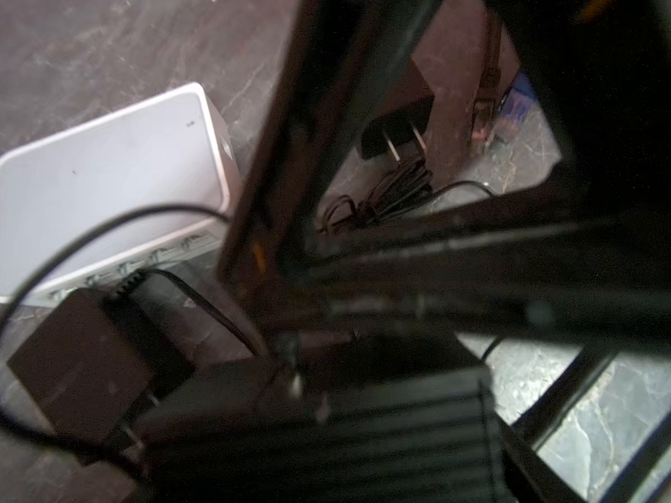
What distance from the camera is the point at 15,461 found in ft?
0.411

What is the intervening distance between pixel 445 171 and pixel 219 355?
5.10 inches

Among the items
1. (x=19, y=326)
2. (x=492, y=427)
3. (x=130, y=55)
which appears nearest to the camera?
(x=492, y=427)

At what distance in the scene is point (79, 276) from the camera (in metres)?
0.118

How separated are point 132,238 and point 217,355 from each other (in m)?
0.057

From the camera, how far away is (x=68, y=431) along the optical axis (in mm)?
100

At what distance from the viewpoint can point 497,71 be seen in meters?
0.136

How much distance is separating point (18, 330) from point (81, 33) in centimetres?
17.2

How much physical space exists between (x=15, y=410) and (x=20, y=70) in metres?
0.188

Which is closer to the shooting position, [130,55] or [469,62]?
[469,62]

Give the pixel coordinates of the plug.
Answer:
(294,376)

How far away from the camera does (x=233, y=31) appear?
17.5cm

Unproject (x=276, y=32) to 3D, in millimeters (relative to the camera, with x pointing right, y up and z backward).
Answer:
(-35, 122, -170)

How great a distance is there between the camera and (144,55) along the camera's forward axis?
0.178 meters

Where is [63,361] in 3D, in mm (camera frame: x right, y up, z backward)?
(-96, -36, -107)

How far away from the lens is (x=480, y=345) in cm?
11.3

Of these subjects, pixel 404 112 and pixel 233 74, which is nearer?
pixel 404 112

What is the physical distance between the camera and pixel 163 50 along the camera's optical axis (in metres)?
0.177
